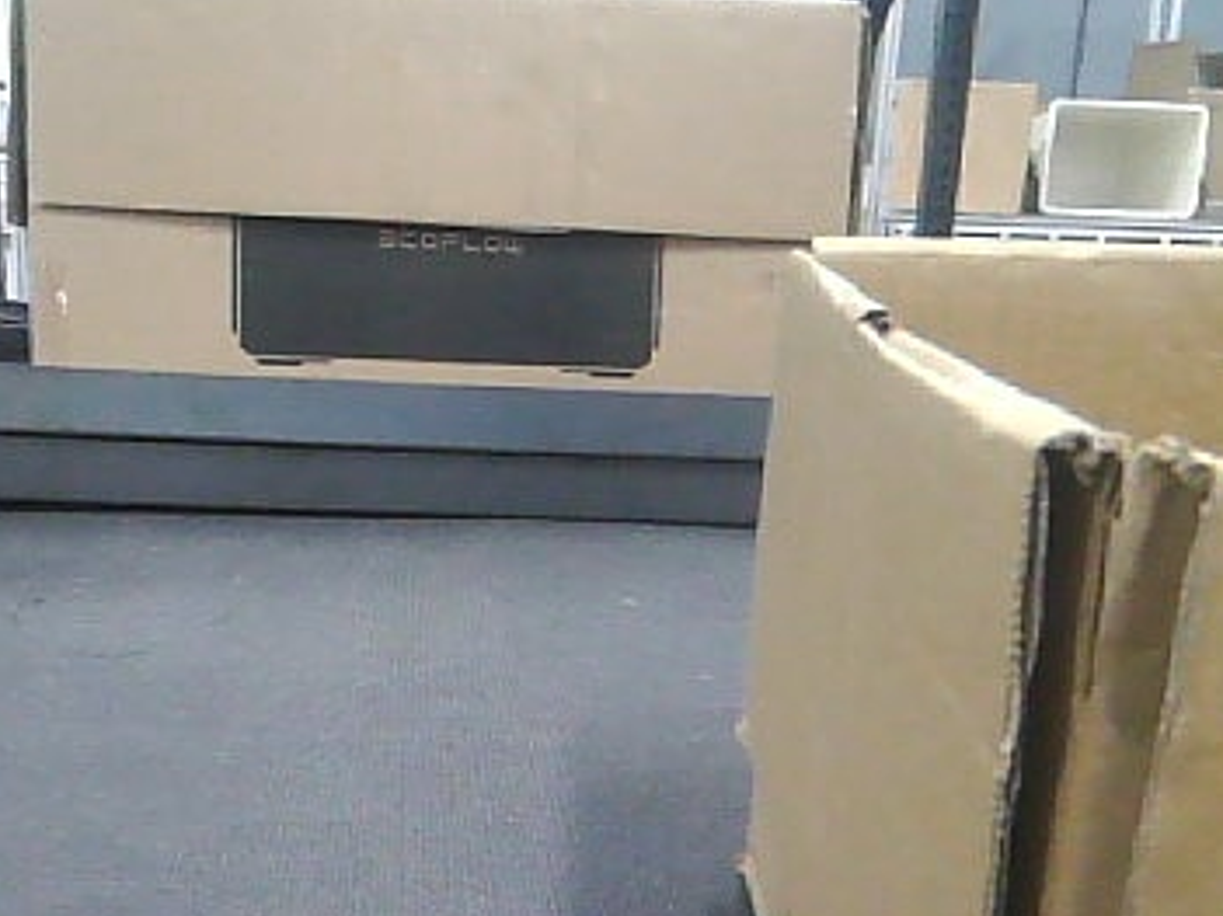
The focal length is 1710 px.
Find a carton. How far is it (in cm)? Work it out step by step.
Position in the image: (388, 179)
Opposite edges: (26, 162), (848, 195)
Size in pixels = sqrt((848 - 26)^2 + (195 - 162)^2) = 823 px
True size ≈ 45.3 cm
Distance = focal length * true size / size in pixels = 1710 * 45.3 / 823 = 94.1 cm
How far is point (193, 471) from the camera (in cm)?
97.9
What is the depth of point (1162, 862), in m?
0.22
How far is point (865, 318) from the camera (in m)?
0.35
